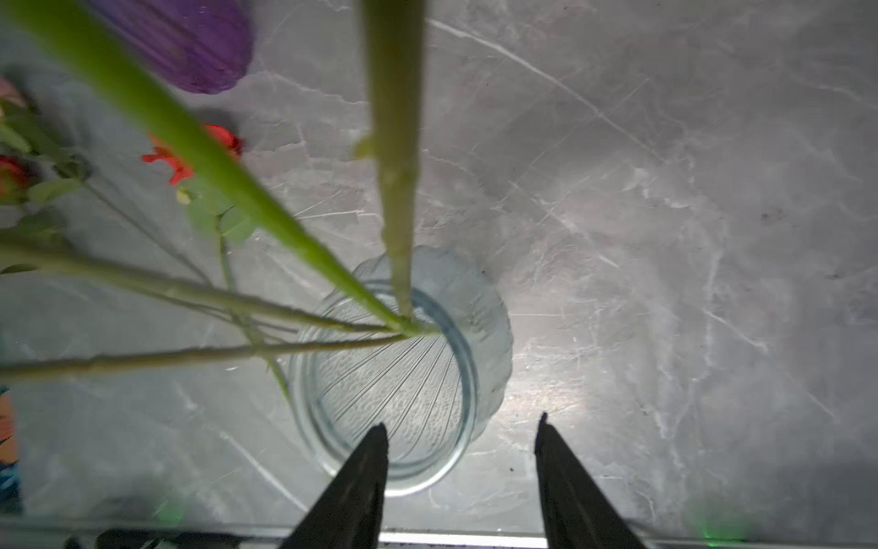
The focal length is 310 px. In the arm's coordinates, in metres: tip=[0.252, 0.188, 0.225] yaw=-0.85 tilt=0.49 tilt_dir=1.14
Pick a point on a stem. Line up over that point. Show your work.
Stem: at (190, 357)
Where the gripper would land: (501, 315)
Offset right in the picture ≈ -0.368 m
Offset up in the picture ≈ -0.058 m
Picture right, in the arm's axes = (cos(yaw), sin(yaw)) = (cos(-0.85), sin(-0.85)) = (0.660, -0.751)
Picture up, in the arm's axes = (-sin(yaw), cos(yaw)) = (0.751, 0.660)
Move = offset right * picture right + offset up * picture up = -0.368 * (0.660, -0.751) + (-0.058) * (0.751, 0.660) = (-0.286, 0.238) m
Goal = tip + move = (0.252, 0.188) + (-0.286, 0.238) = (-0.034, 0.426) m
Length of the move = sqrt((-0.286)^2 + 0.238^2) = 0.372 m
Lined up already (within 0.02 m)? 0.372 >= 0.02, so no
